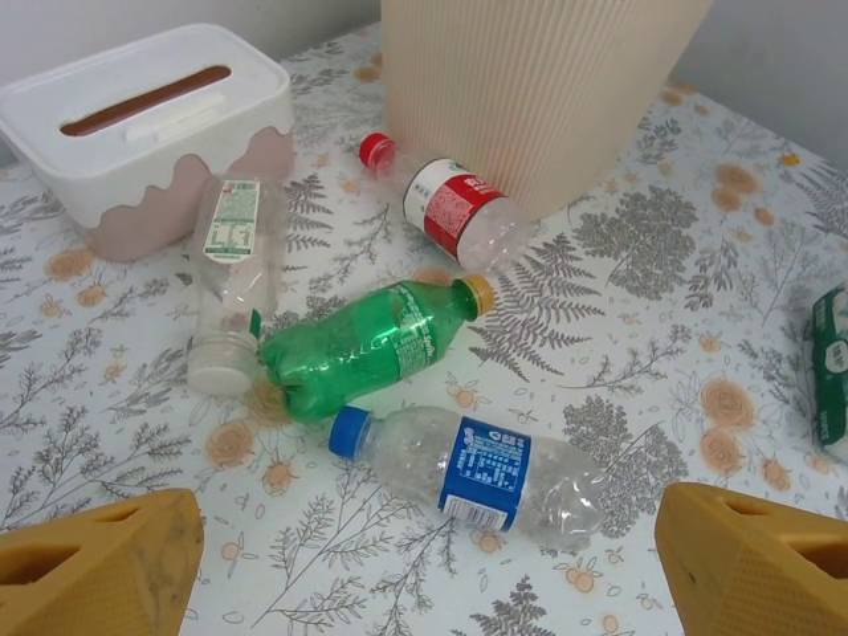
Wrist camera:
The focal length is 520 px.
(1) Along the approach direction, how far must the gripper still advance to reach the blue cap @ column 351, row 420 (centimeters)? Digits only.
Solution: 18.2
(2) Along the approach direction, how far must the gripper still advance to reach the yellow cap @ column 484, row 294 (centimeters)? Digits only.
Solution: 26.9
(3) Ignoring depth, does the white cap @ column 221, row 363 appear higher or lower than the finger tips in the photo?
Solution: higher
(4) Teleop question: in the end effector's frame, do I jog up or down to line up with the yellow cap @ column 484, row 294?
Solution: down
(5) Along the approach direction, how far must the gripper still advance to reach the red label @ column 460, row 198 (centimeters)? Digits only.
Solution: 31.5
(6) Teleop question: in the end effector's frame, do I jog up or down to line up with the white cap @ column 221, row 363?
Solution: down
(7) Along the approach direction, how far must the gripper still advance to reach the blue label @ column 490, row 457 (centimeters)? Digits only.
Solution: 15.4
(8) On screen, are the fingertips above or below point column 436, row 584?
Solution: above
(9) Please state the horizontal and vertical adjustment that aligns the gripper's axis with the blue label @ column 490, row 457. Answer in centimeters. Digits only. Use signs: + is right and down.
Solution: (3.6, 11.8)
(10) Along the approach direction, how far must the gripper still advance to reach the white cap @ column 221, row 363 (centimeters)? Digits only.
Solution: 20.4
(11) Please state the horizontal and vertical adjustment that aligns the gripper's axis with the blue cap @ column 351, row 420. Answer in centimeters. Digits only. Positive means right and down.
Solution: (-4.3, 11.4)
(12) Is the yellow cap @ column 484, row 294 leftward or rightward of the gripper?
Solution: right
